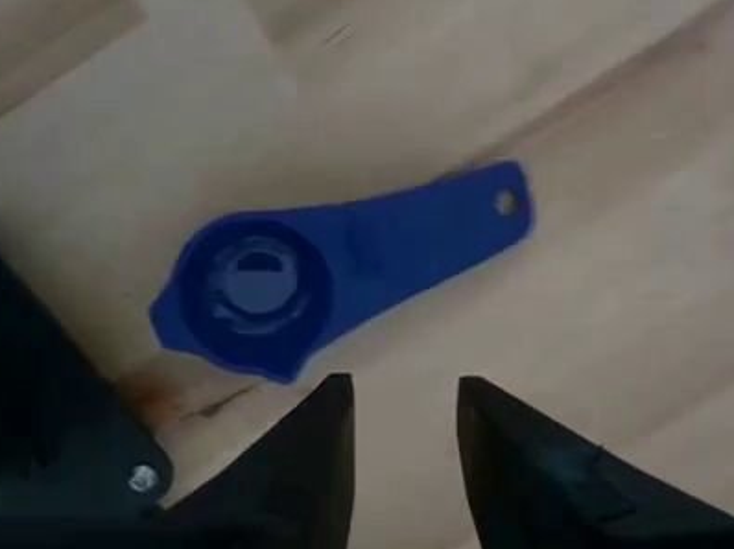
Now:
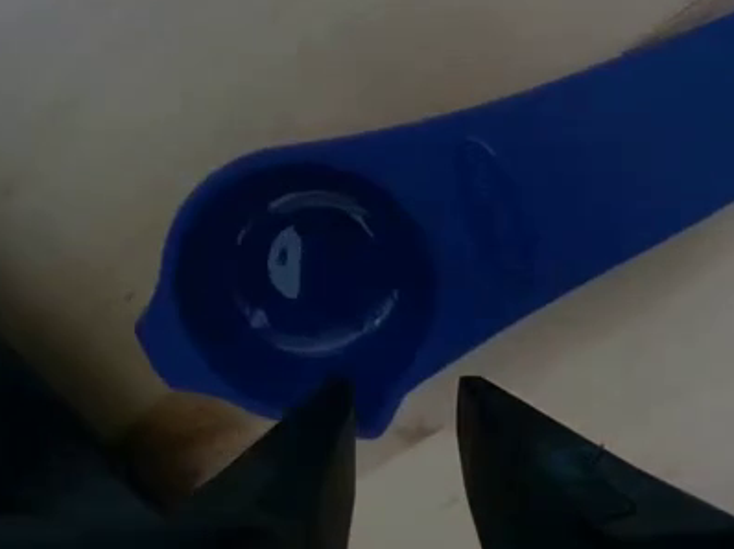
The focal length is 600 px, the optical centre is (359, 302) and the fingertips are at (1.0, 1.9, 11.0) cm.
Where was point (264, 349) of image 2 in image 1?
[228, 330]
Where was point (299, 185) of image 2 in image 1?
[262, 235]
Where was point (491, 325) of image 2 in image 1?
[362, 317]
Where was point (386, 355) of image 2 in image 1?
[300, 334]
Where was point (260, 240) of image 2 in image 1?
[230, 263]
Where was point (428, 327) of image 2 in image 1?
[327, 317]
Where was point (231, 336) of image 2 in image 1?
[210, 321]
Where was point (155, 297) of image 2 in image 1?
[163, 294]
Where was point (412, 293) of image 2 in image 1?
[318, 298]
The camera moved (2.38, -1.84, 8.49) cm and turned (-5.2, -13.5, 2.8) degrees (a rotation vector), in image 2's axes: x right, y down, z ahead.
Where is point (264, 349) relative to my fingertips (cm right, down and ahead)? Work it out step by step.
In image 1: (228, 330)
Lens distortion: small
Corrected for the turn = (228, 330) rotated by (5.2, 13.5, -2.8) degrees = (372, 278)
Disparity in x = 372 - 264 = 108 px
Pixels from centre = 372 - 359 = 13 px
Depth = (focal length × move right - pixels from centre × move ahead) / disparity = (600 × 2.38 - 13 × 8.49) / 108 = (1428 - 110.37) / 108 = 1317.63 / 108 = 12.2 cm
Right of the camera = (x - centre x) × depth / focal length = (264 - 359) × 12.2 / 600 = -1.9 cm
Down from the camera = (y - centre y) × depth / focal length = (349 - 302) × 12.2 / 600 = 1.0 cm
Offset = (right, down, depth) - fingertips = (-1.9, 1.0, 12.2) - (1.0, 1.9, 11.0) = (-2.9, -0.9, 1.2) cm
Between the fingers? maybe
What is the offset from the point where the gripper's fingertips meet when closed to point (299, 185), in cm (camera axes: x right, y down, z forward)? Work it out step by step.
In image 1: (262, 235)
Lens distortion: small
Corrected for the turn = (262, 235) rotated by (5.2, 13.5, -2.8) degrees = (399, 181)
Disparity in x = 399 - 299 = 100 px
Pixels from centre = 399 - 359 = 40 px
Depth = (focal length × move right - pixels from centre × move ahead) / disparity = (600 × 2.38 - 40 × 8.49) / 100 = (1428 - 339.6) / 100 = 1088.4 / 100 = 10.9 cm
Right of the camera = (x - centre x) × depth / focal length = (299 - 359) × 10.9 / 600 = -1.1 cm
Down from the camera = (y - centre y) × depth / focal length = (185 - 302) × 10.9 / 600 = -2.1 cm
Offset = (right, down, depth) - fingertips = (-1.1, -2.1, 10.9) - (1.0, 1.9, 11.0) = (-2.1, -4.0, -0.1) cm
Between the fingers? no
